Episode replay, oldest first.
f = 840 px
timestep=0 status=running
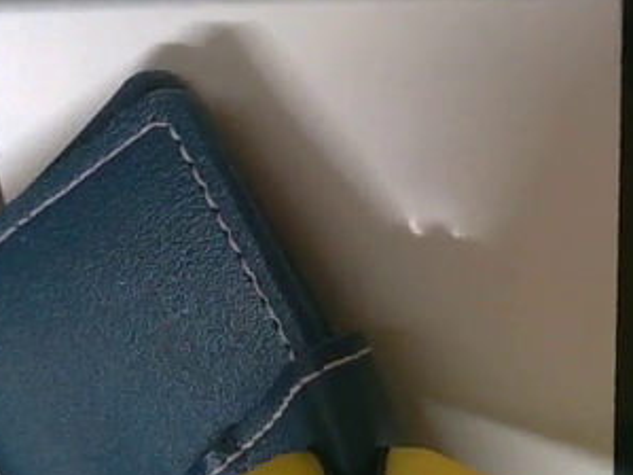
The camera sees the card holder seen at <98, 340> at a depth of 11.5 centimetres.
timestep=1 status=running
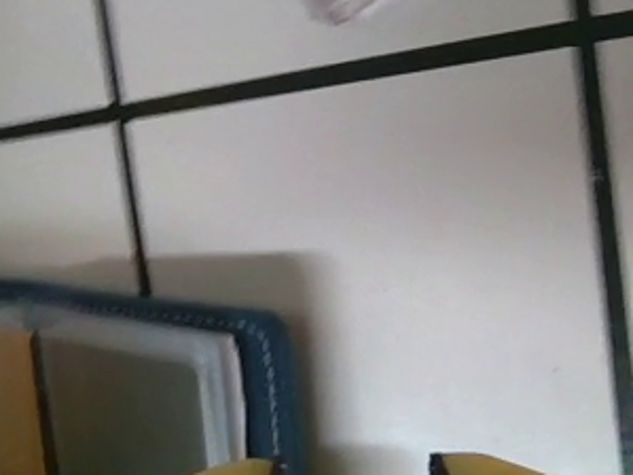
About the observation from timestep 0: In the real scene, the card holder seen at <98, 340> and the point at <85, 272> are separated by 1.0 centimetres, point to point.
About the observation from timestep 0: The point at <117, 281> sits 10.9 centimetres from the camera.
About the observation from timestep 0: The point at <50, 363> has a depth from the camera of 12.3 centimetres.
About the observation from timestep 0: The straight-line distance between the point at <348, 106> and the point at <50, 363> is 5.9 centimetres.
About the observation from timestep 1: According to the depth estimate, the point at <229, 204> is 16.9 centimetres from the camera.
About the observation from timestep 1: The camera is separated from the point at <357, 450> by 16.3 centimetres.
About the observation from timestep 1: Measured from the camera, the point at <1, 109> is 20.0 centimetres away.
